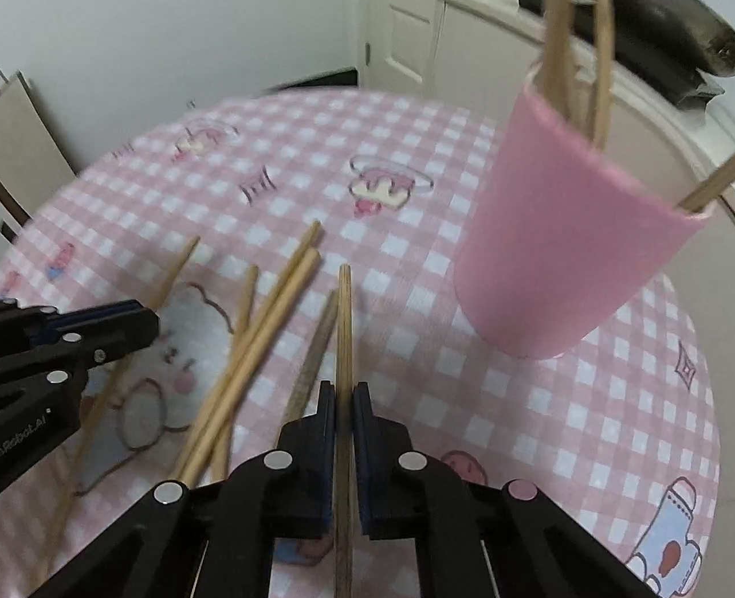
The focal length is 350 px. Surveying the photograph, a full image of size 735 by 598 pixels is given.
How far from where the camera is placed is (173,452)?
129mm

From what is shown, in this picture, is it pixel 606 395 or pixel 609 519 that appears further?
pixel 606 395

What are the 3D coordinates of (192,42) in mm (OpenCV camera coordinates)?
(-644, -993, 966)

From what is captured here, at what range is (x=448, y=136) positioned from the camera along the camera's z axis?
9.43 inches

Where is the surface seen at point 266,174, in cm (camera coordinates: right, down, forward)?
(-6.4, -8.1, 21.3)

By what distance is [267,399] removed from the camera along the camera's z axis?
0.14 m

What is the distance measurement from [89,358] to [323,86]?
66.81 inches

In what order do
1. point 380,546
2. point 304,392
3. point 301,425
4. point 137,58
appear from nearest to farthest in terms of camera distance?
point 301,425
point 380,546
point 304,392
point 137,58

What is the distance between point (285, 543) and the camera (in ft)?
0.38

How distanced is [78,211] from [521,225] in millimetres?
290

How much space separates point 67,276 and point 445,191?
0.25 metres

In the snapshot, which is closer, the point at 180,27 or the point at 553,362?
the point at 553,362

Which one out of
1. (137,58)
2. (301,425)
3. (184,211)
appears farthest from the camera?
(137,58)

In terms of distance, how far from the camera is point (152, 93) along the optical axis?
3.413 feet

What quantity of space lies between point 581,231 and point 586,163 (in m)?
0.02

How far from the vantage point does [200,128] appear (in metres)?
0.24

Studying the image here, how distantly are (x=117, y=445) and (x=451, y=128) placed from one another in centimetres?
29.7

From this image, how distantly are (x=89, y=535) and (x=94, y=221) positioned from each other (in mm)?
205

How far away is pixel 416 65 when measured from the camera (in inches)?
44.23

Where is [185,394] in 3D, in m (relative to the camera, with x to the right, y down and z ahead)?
(-0.082, 0.044, 0.143)

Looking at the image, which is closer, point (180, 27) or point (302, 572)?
point (302, 572)

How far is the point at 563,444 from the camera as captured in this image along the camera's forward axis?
0.451ft

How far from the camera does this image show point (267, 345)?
0.15 m
